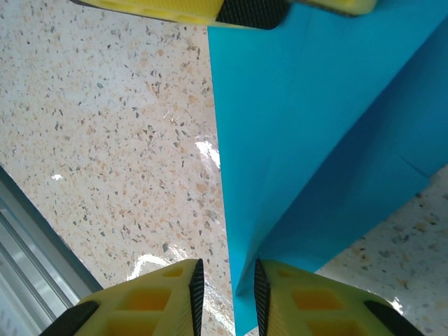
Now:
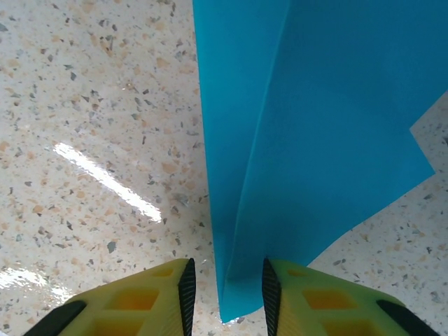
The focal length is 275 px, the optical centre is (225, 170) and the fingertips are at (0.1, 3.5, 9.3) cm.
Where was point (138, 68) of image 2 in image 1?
[176, 106]
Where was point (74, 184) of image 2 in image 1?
[141, 195]
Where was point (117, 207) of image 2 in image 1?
[167, 216]
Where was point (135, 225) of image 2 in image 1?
[180, 232]
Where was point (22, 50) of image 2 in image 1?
[110, 100]
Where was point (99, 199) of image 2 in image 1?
[155, 209]
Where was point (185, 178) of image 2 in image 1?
[214, 198]
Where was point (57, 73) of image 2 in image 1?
[128, 113]
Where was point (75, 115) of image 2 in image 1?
[139, 144]
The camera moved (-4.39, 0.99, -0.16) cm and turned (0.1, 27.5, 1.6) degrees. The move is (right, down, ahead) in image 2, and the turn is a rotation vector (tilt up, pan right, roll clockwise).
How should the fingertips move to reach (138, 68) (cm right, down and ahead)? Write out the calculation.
Match in image 1: (176, 106)
Lens distortion: small
With the camera's turn undone = (176, 106) rotated by (-0.1, -27.5, -1.6) degrees = (11, 95)
Disparity in x = 11 - 138 = -127 px
Pixels from centre = 11 - 225 = -214 px
Depth = (focal length * move right - pixels from centre * move ahead) / disparity = (275 * (-4.39) - (-214) * (-0.16)) / (-127) = (-1207.25 - 34.24) / (-127) = -1241.49 / (-127) = 9.8 cm
Right of the camera = (x - centre x) * depth / focal length = (138 - 225) * 9.8 / 275 = -3.1 cm
Down from the camera = (y - centre y) * depth / focal length = (68 - 170) * 9.8 / 275 = -3.6 cm
Offset = (right, down, depth) - fingertips = (-3.1, -3.6, 9.8) - (0.1, 3.5, 9.3) = (-3.2, -7.1, 0.5) cm
Between the fingers? no
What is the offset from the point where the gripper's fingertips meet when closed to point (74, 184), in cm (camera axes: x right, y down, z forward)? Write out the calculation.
Match in image 1: (141, 195)
Lens distortion: small
With the camera's turn undone = (141, 195) rotated by (-0.1, -27.5, -1.6) degrees = (-44, 209)
Disparity in x = -44 - 74 = -118 px
Pixels from centre = -44 - 225 = -269 px
Depth = (focal length * move right - pixels from centre * move ahead) / disparity = (275 * (-4.39) - (-269) * (-0.16)) / (-118) = (-1207.25 - 43.04) / (-118) = -1250.29 / (-118) = 10.6 cm
Right of the camera = (x - centre x) * depth / focal length = (74 - 225) * 10.6 / 275 = -5.8 cm
Down from the camera = (y - centre y) * depth / focal length = (184 - 170) * 10.6 / 275 = 0.5 cm
Offset = (right, down, depth) - fingertips = (-5.8, 0.5, 10.6) - (0.1, 3.5, 9.3) = (-5.9, -3.0, 1.3) cm
Between the fingers? no
